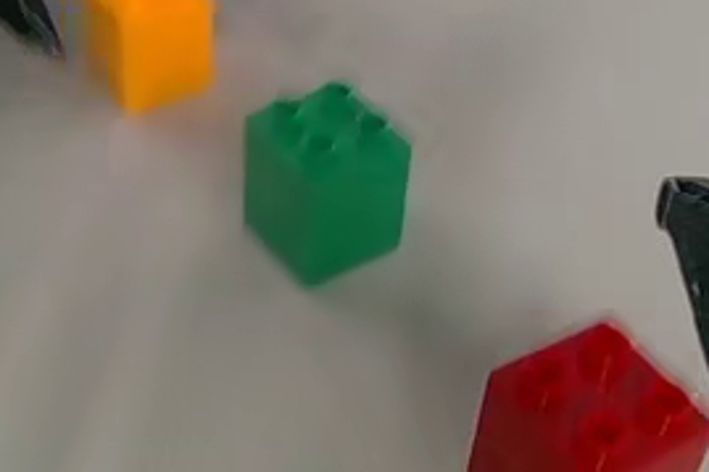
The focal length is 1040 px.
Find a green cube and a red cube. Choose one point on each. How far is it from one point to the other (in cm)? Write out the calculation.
Green cube: pixel (325, 159), depth ≈ 25.5 cm
Red cube: pixel (589, 449), depth ≈ 18.8 cm
Offset across the image ≈ 6.8 cm
Depth offset = 25.5 − 18.8 = 6.7 cm
Straight-line distance = √(offset across the image² + depth offset²) = √(6.8² + 6.7²) = 9.5 cm
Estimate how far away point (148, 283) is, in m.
0.27
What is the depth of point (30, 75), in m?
0.34
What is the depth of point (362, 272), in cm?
27.2
